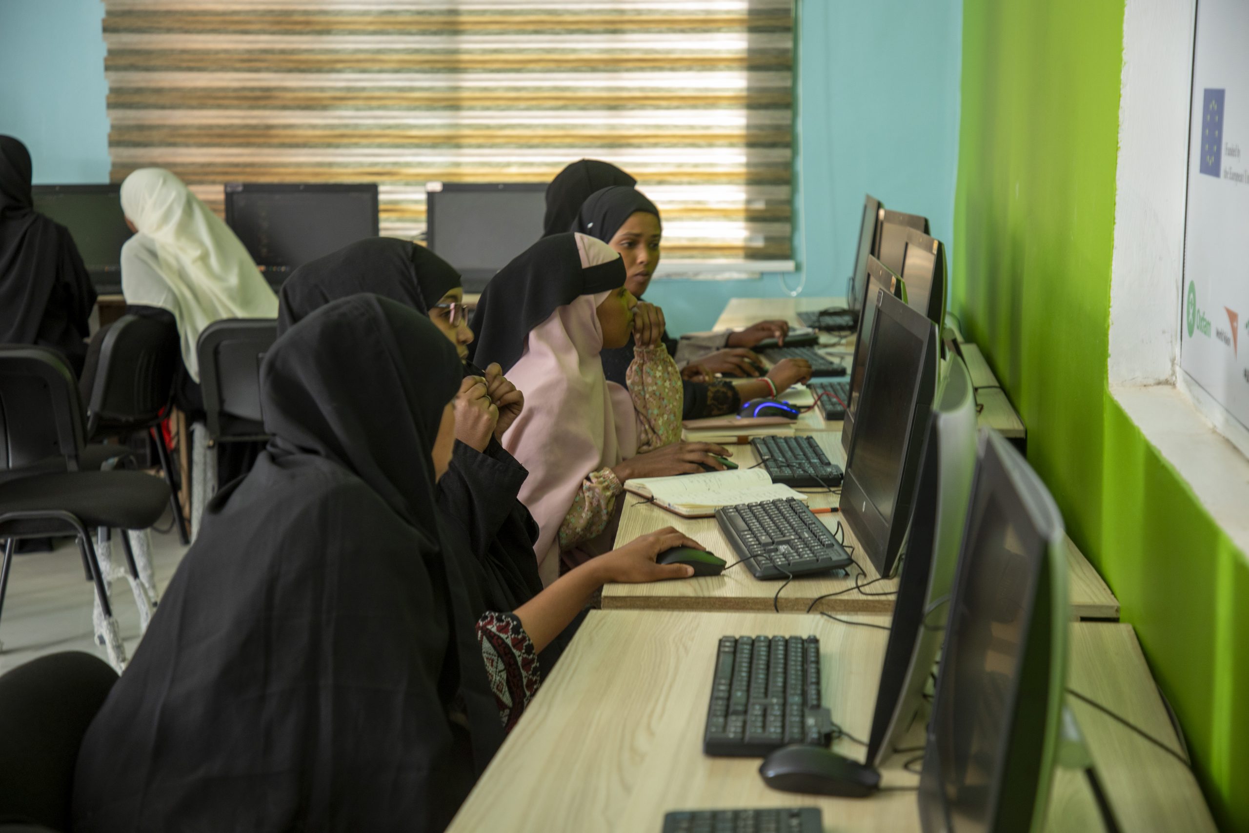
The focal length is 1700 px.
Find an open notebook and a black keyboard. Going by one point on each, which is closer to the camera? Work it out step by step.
Open notebook: pixel (710, 491), depth ≈ 245.1 cm
Black keyboard: pixel (781, 538), depth ≈ 215.4 cm
Compare the depths: 215.4 < 245.1
Closer to the camera: black keyboard
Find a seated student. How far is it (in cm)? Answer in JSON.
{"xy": [476, 406], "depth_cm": 232.6}
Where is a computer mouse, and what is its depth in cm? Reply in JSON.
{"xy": [817, 772], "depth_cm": 157.6}
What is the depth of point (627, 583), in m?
2.089
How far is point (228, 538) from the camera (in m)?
1.715
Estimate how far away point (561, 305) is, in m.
2.685
